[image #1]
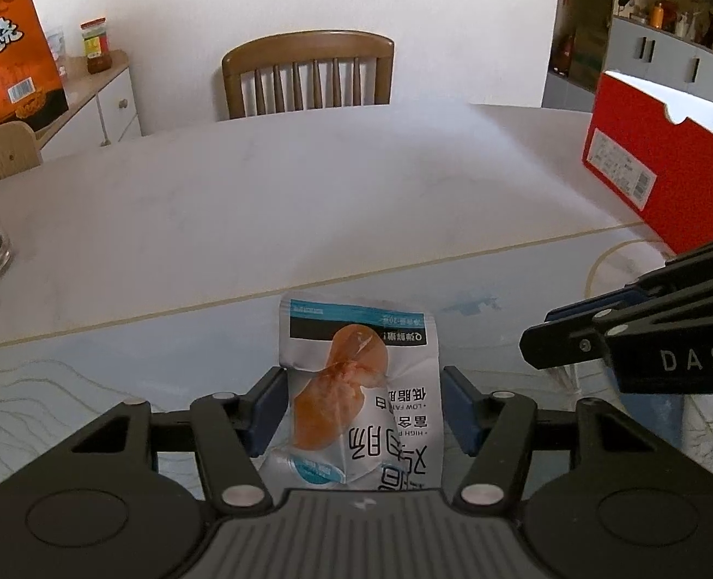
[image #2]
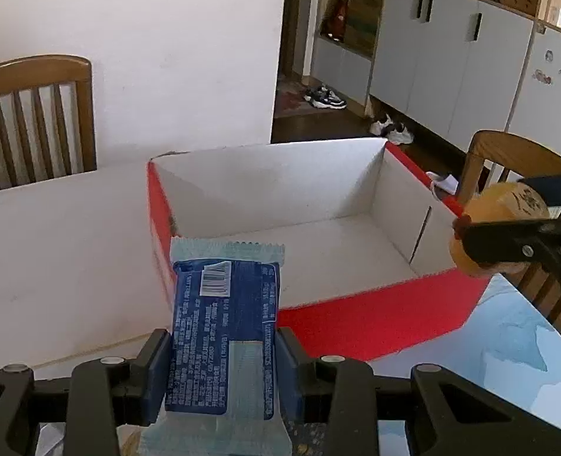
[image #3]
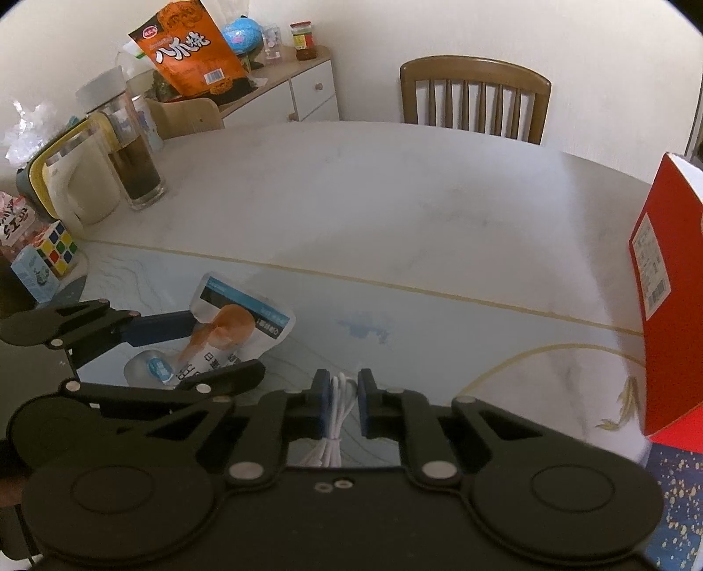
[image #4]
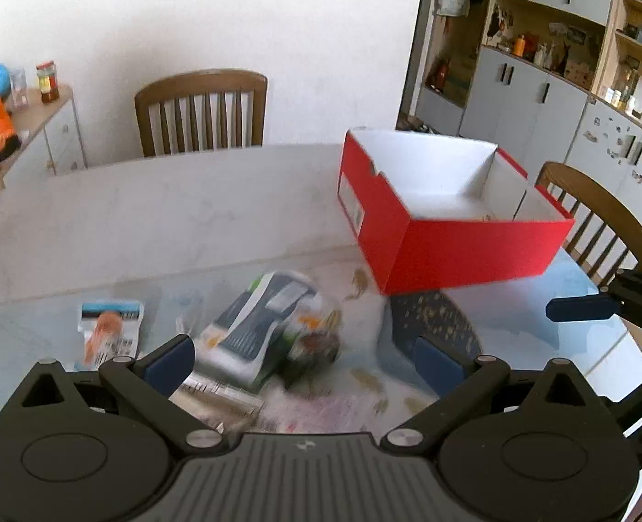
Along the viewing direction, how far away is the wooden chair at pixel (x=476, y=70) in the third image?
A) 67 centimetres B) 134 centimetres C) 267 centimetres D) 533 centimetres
A)
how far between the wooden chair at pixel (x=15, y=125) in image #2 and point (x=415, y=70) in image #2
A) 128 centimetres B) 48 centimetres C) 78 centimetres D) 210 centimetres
D)
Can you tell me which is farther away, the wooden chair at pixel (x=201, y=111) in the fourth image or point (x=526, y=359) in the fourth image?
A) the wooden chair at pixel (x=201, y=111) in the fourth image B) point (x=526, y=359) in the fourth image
A)
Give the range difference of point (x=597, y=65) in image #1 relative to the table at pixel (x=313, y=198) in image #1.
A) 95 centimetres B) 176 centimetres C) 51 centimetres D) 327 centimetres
B)
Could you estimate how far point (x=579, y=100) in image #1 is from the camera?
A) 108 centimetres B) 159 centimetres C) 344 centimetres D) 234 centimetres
D)
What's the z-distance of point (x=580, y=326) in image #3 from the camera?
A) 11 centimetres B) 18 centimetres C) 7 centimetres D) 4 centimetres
B)
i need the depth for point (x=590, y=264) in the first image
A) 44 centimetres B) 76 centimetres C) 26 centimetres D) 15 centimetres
C)
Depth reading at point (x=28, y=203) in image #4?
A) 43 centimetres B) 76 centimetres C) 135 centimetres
A)
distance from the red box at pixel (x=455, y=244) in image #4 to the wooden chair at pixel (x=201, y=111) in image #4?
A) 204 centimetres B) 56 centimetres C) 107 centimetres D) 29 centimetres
C)
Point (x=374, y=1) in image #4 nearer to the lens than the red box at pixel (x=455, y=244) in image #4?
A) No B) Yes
A)
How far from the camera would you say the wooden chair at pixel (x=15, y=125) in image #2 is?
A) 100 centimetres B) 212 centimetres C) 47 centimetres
A)
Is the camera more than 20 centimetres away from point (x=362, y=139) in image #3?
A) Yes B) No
A)
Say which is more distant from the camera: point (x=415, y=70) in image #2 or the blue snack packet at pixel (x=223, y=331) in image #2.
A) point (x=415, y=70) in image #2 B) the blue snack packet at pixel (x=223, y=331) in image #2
A)
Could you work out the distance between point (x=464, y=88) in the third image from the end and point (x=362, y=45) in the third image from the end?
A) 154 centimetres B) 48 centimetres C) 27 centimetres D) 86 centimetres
D)
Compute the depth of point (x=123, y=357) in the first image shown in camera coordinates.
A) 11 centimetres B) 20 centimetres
B)
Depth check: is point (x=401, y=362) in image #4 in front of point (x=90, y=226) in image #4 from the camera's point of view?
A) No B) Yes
B)
